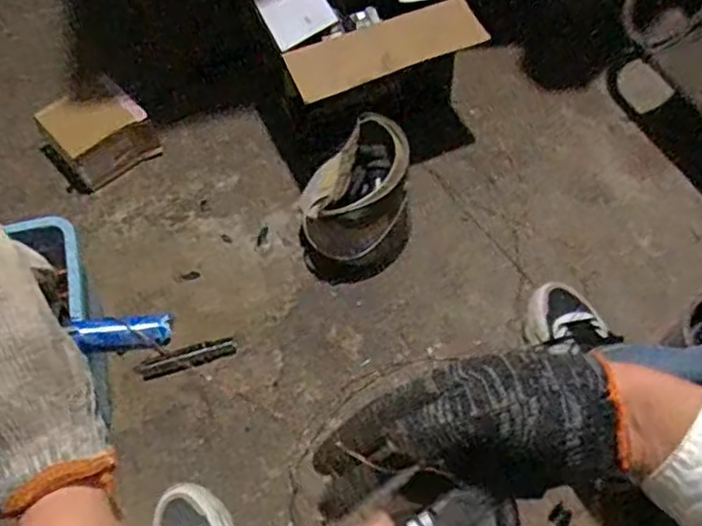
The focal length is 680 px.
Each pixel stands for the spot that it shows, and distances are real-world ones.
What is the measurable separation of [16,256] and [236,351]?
63.0cm

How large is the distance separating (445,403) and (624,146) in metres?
0.80

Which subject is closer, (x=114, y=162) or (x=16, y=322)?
(x=16, y=322)

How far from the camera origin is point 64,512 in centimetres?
28.0

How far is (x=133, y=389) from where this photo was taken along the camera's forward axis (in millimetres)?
881

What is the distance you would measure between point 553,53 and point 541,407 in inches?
35.78

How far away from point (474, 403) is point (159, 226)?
763mm

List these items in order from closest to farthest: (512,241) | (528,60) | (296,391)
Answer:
(296,391) → (512,241) → (528,60)

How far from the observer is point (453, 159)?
102.9 centimetres

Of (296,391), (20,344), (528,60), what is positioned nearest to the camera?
(20,344)

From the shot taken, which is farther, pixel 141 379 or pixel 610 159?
pixel 610 159

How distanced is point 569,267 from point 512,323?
0.12 metres

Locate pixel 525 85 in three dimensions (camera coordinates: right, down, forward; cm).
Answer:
(28.4, -29.0, 110.6)

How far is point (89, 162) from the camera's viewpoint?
99.8 centimetres

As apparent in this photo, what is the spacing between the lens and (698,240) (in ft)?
3.14

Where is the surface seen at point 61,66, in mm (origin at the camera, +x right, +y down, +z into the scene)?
(-536, -363, 1254)

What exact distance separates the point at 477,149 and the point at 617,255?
0.846 ft

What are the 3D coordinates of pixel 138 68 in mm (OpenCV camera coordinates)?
(-336, -308, 1073)

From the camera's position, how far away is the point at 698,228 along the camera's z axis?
957mm

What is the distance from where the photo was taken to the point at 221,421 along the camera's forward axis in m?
0.86

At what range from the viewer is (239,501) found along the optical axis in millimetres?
810

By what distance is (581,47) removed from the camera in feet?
3.52

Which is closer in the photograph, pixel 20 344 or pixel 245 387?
pixel 20 344
